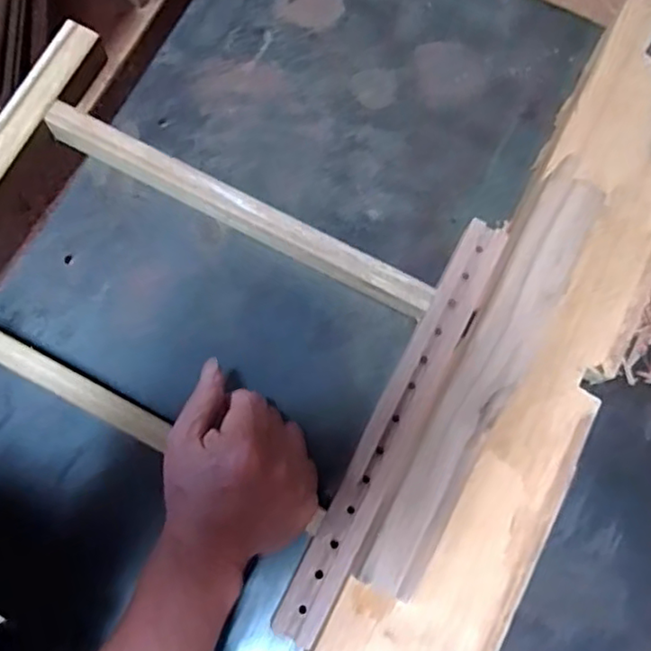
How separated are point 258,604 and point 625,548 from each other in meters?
0.27

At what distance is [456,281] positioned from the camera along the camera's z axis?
474 mm

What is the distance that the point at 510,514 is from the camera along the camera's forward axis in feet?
1.37

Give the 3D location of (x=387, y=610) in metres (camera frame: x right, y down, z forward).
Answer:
(0.039, 0.181, 0.395)

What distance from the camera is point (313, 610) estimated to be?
0.41 m

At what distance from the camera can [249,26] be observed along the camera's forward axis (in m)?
0.55

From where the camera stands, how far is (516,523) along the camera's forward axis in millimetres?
415

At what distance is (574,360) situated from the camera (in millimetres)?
444

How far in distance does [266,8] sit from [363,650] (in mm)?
512

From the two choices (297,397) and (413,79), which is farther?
(413,79)

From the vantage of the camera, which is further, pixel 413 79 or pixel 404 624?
pixel 413 79

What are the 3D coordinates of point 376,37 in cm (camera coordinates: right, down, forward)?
(4.3, -24.7, 55.7)

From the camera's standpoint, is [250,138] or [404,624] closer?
[404,624]

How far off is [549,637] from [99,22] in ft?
4.20

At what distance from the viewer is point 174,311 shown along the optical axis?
1.582 feet

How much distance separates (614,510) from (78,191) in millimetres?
481

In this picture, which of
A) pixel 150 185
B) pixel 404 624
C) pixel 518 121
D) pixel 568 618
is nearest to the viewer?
pixel 404 624

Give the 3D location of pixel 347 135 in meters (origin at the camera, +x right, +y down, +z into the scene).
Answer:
(0.017, -0.157, 0.532)

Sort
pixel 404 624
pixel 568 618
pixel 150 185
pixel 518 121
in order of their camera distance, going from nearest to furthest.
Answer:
pixel 404 624 < pixel 568 618 < pixel 150 185 < pixel 518 121

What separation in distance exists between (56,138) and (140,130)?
6.7cm

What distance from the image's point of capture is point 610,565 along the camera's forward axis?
1.509 ft

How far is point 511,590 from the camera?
40.4 cm

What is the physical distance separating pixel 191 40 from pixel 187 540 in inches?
16.23
